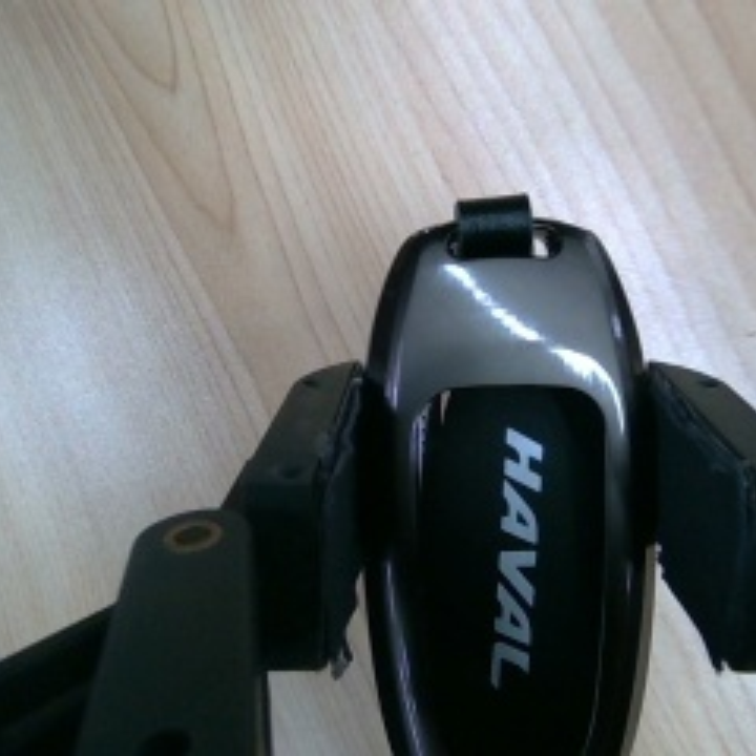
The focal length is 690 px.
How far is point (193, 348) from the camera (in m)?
0.17
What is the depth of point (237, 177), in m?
0.17
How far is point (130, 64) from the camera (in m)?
0.17
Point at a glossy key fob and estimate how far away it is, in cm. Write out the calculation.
Pixel: (508, 524)
Opposite edges: (367, 478), (638, 472)
Span in the image = sqrt((638 - 367)^2 + (478 - 472)^2) = 271 px
Actual span ≈ 3.4 cm
Distance from the camera = focal length * actual span / span in the image = 690 * 3.4 / 271 = 8.7 cm
